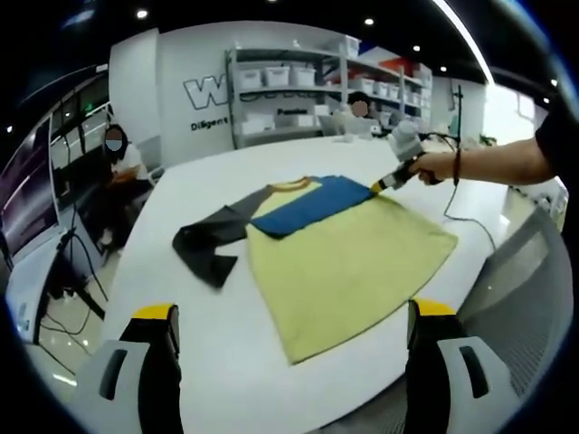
Prompt: What's the distance between the white round table near (271,172) and the brown collar near (290,185)?
Response: About 15.9 cm, straight-line.

Prompt: What's the distance between the spot at (147,116) and the spot at (271,79)?
Response: About 157.2 cm, straight-line.

Prompt: What's the distance between the spot at (373,219) and the spot at (163,152)?
Response: About 271.9 cm, straight-line.

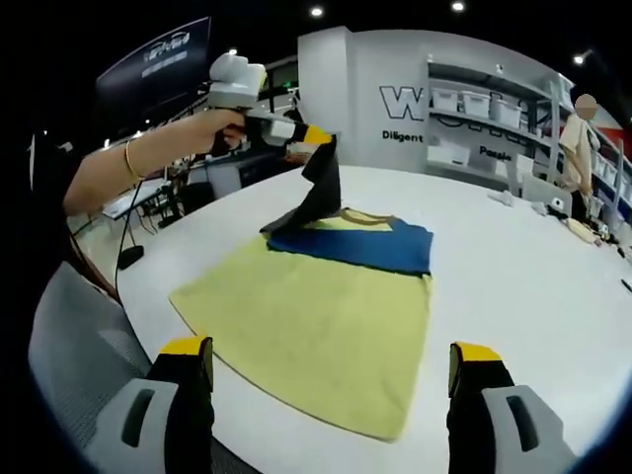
Prompt: What's the distance between the garment near (325,306) and the spot at (350,122)?
Response: About 261.7 cm, straight-line.

Prompt: What's the distance between the spot at (275,278) and the spot at (361,77)?
Response: About 288.9 cm, straight-line.

Prompt: What's the distance between the spot at (158,216) and the spot at (321,69)?
Response: About 355.3 cm, straight-line.

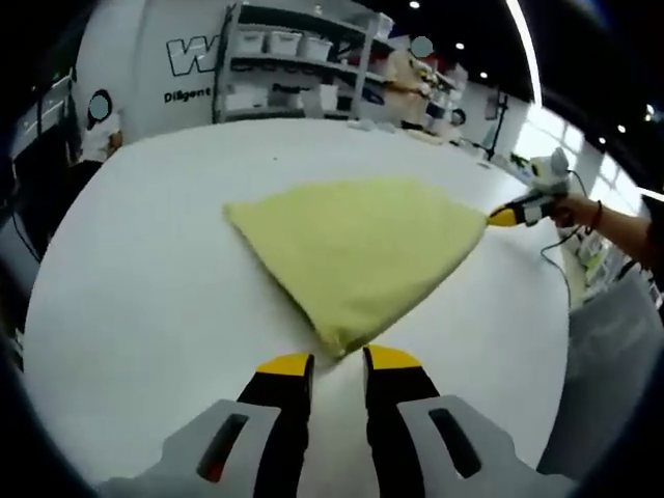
Prompt: What's the distance between the yellow cloth near (358,249) and the spot at (166,148)?
Response: About 60.6 cm, straight-line.

Prompt: What's the distance between the spot at (183,227) and the spot at (450,278)?
Response: About 30.0 cm, straight-line.

Prompt: What's the distance between the spot at (349,342) and the spot at (153,255)?
Response: About 20.1 cm, straight-line.

